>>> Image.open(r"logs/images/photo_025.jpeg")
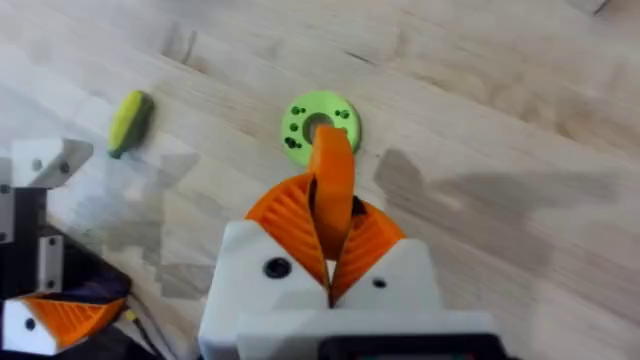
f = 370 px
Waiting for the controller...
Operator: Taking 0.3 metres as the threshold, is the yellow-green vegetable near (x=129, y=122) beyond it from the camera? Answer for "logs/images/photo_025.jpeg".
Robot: yes
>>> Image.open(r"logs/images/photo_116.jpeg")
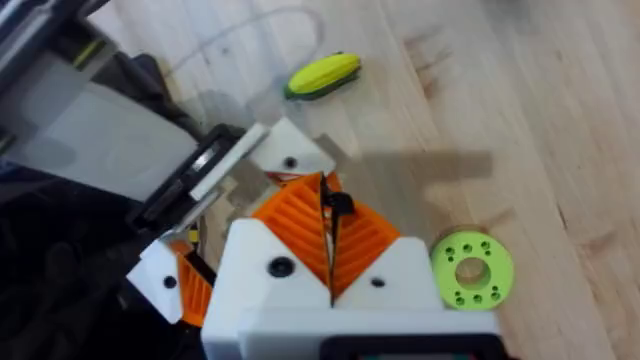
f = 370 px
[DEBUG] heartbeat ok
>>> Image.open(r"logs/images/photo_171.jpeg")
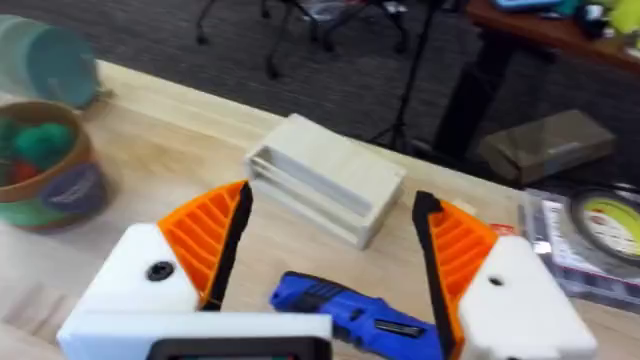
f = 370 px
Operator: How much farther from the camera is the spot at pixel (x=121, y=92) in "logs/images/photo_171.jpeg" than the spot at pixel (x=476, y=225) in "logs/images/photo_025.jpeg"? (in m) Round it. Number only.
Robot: 0.23
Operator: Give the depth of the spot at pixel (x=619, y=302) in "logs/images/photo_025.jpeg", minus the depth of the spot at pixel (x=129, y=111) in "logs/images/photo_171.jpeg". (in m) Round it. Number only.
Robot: -0.24
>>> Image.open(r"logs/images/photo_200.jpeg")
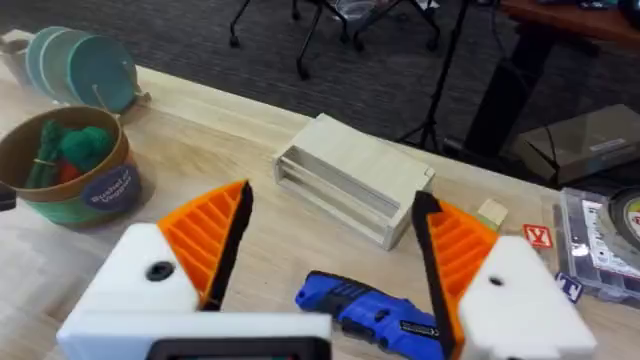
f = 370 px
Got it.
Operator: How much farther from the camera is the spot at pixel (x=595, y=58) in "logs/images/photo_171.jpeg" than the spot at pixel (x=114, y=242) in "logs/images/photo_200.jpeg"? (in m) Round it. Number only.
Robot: 0.60
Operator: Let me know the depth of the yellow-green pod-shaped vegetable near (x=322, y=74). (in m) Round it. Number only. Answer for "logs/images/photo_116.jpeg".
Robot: 0.40
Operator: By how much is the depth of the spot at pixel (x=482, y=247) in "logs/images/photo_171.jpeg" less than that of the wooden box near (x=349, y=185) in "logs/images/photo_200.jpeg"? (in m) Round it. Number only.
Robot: 0.32
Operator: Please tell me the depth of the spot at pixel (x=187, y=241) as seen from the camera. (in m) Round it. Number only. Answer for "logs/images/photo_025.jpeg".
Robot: 0.47
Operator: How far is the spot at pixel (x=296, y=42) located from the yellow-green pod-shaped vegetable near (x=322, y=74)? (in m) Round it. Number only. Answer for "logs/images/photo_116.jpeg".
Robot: 0.06
